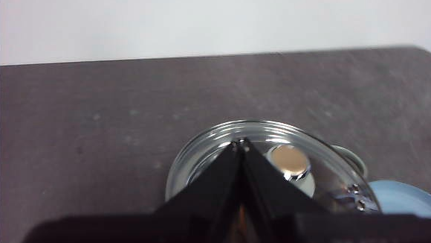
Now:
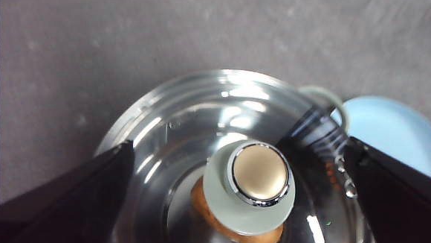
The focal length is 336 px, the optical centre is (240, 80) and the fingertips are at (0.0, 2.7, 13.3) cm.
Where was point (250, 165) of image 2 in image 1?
[282, 155]
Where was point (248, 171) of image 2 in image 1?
[280, 158]
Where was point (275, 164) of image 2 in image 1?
[299, 157]
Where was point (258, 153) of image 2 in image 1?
[288, 149]
